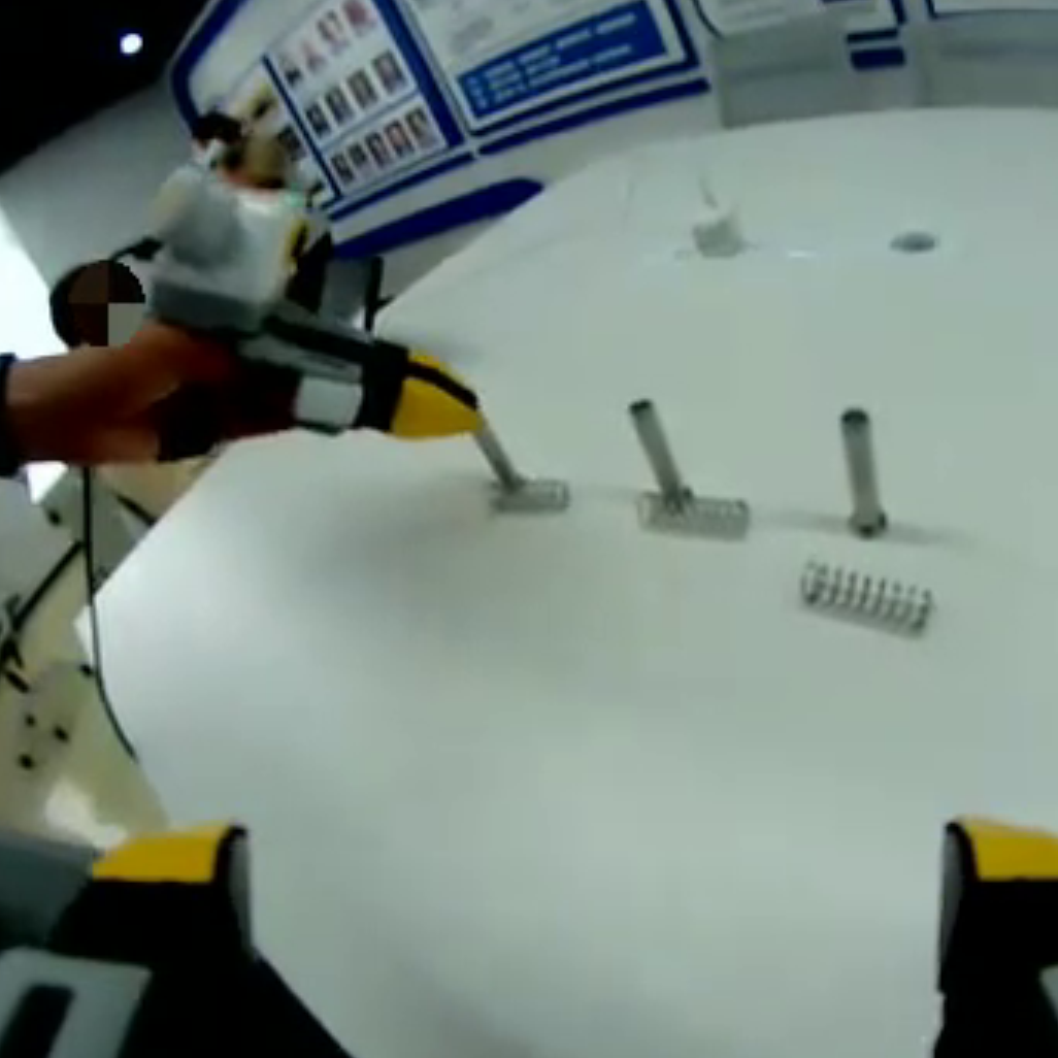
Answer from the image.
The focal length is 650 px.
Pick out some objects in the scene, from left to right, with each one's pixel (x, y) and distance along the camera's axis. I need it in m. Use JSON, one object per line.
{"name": "metal rod", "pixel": [672, 487], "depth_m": 0.307}
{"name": "small white object", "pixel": [716, 233], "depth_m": 0.496}
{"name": "metal rod", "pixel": [867, 518], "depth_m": 0.251}
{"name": "metal spring", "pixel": [898, 607], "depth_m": 0.220}

